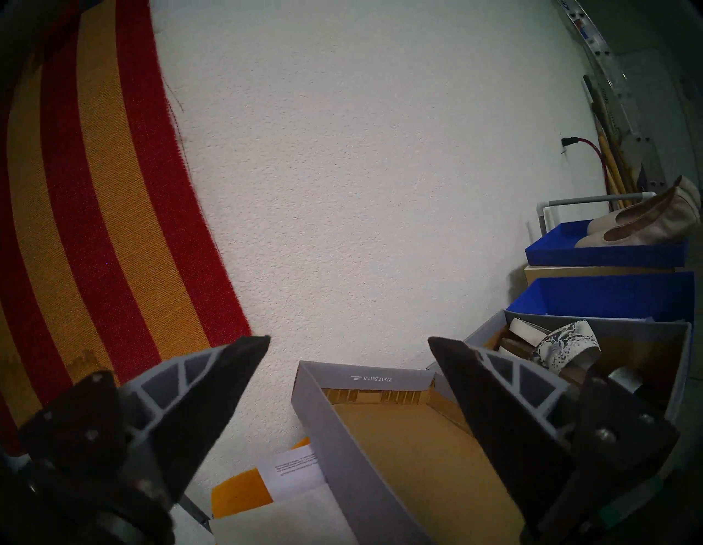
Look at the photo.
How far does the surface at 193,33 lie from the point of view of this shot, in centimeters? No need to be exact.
About 26 cm from the camera.

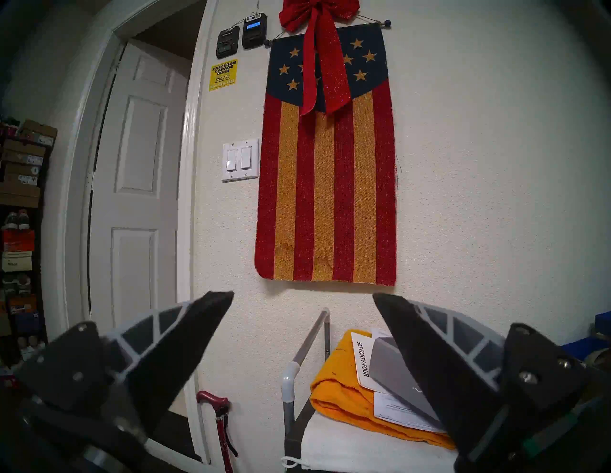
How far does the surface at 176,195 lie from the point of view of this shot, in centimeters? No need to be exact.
About 135 cm from the camera.

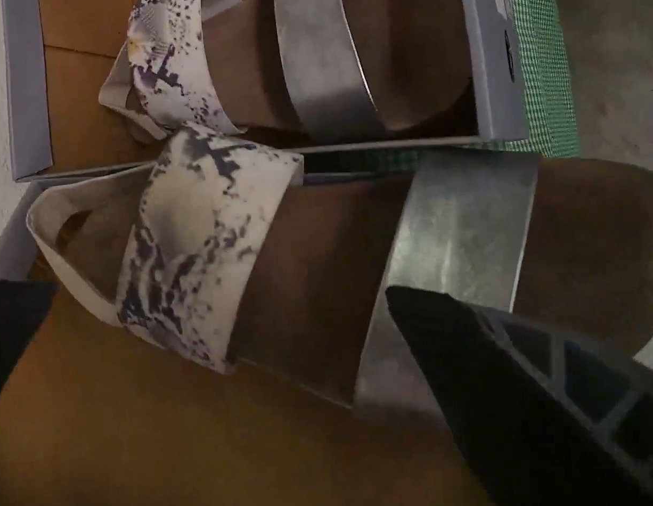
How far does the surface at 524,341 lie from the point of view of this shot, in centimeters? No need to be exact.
About 9 cm from the camera.

